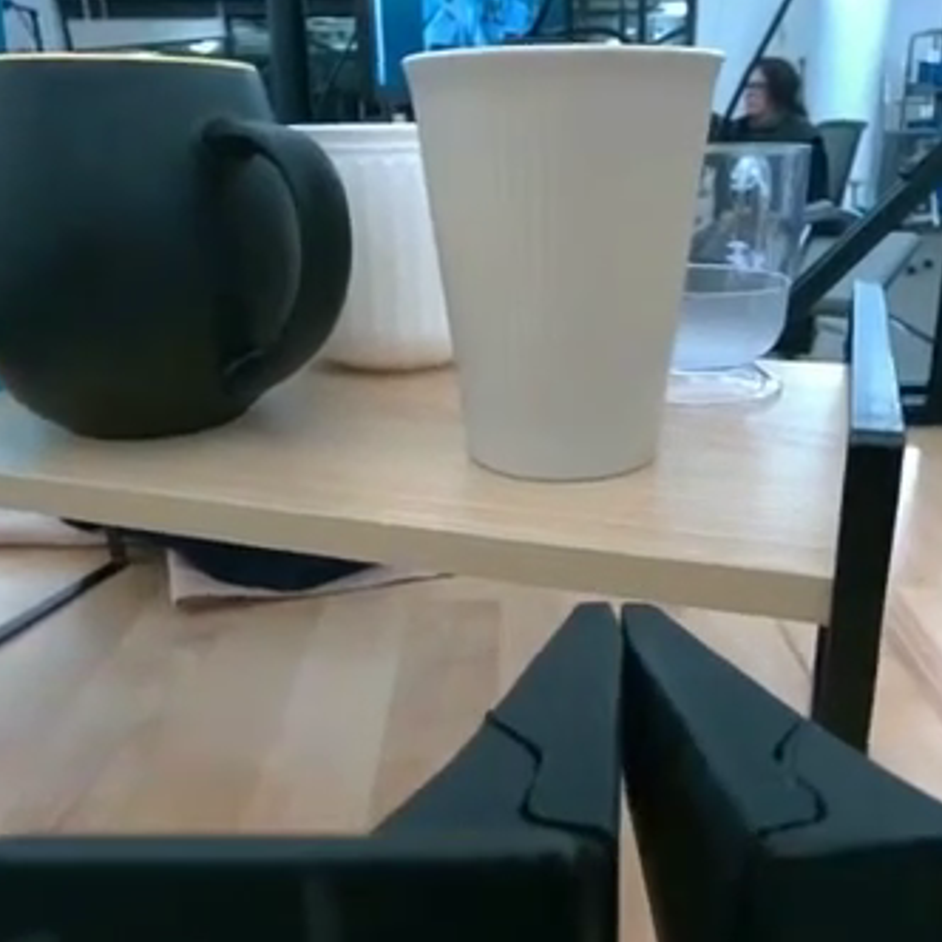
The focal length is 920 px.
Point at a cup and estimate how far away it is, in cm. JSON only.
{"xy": [563, 222], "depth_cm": 21.7}
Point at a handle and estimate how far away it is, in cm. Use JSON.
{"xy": [234, 140], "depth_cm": 24.7}
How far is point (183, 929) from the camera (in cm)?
3.6
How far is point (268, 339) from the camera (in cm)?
27.3
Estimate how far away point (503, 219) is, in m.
0.220
